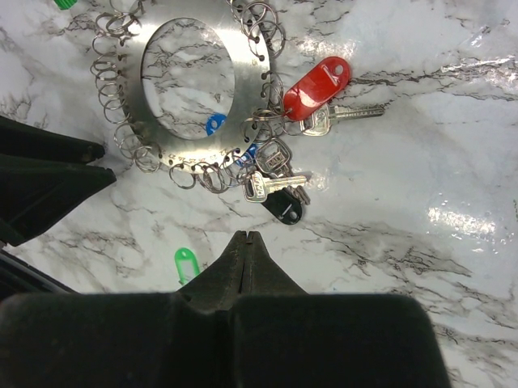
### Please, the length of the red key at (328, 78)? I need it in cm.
4.7 cm or so.

